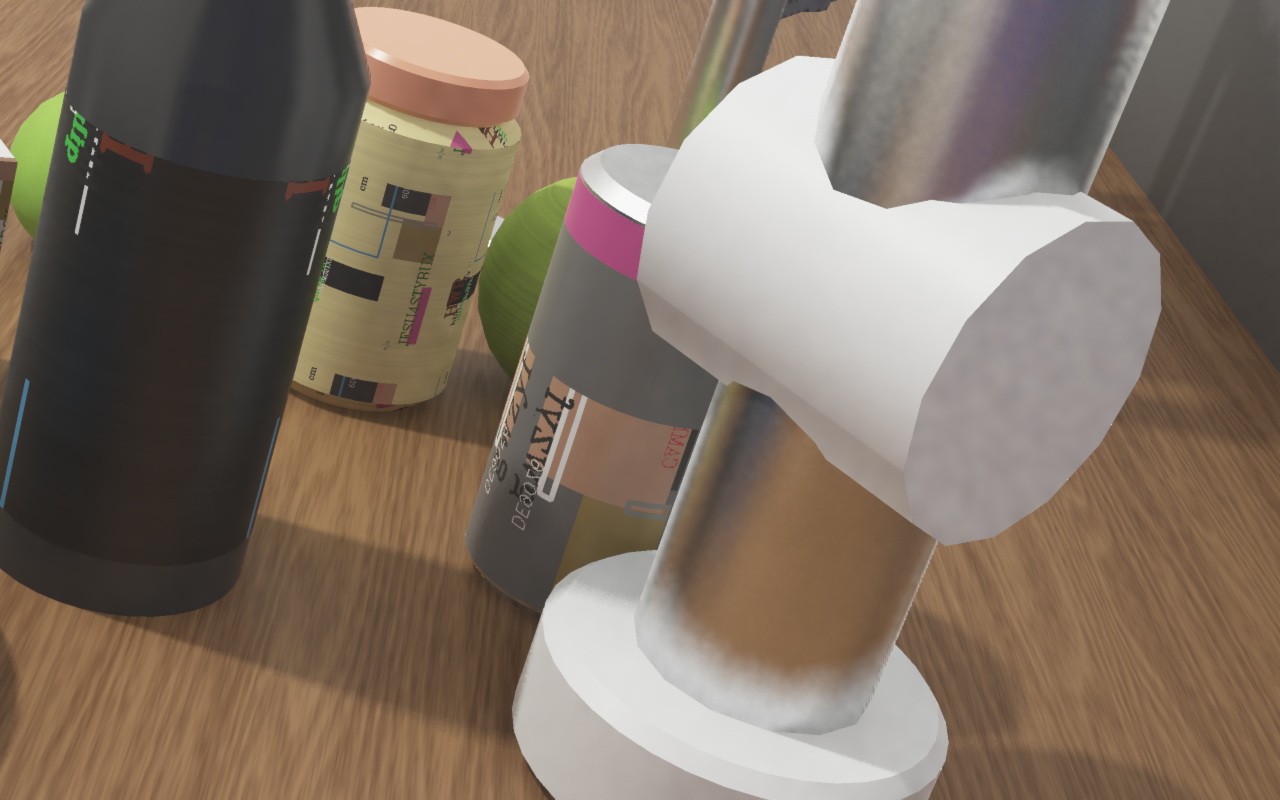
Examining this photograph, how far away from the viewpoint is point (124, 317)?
1.533ft

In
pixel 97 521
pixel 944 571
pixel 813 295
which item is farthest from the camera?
pixel 944 571

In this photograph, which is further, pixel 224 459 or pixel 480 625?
pixel 480 625

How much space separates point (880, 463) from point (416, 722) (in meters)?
0.142

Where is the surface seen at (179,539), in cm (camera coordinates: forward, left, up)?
(49.7, 11.2, -3.4)

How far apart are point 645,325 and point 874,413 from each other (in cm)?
11.0

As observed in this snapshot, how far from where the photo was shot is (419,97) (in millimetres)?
593

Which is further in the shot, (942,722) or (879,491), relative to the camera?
(942,722)

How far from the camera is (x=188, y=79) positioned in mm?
444

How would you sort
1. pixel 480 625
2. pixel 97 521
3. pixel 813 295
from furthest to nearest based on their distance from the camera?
pixel 480 625, pixel 97 521, pixel 813 295

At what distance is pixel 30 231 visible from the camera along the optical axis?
65.5 cm

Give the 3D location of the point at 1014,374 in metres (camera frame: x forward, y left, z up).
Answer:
(0.430, -0.079, 0.005)

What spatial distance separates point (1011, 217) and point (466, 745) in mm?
186

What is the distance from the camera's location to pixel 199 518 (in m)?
0.497

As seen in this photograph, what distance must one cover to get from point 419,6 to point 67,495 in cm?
63.8

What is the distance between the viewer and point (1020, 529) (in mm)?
714

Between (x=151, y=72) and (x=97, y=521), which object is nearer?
(x=151, y=72)

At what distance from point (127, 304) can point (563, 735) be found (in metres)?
0.141

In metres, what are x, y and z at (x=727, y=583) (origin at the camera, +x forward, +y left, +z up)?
(0.469, -0.020, -0.042)

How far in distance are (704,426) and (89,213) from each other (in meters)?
0.149

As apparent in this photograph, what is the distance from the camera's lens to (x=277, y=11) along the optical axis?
1.474ft

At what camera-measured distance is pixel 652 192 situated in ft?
1.715

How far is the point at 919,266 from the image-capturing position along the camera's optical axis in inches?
16.46
